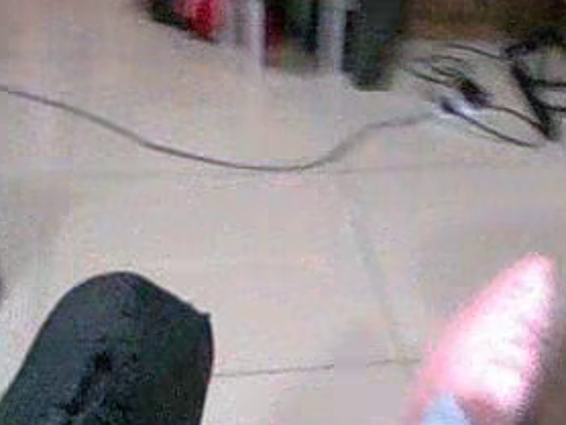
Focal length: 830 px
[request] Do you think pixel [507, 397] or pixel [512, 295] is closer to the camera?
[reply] Pixel [507, 397].
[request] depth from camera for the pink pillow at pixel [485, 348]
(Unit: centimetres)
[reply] 82.7 centimetres.
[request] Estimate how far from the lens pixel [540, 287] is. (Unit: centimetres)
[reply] 90.5 centimetres.
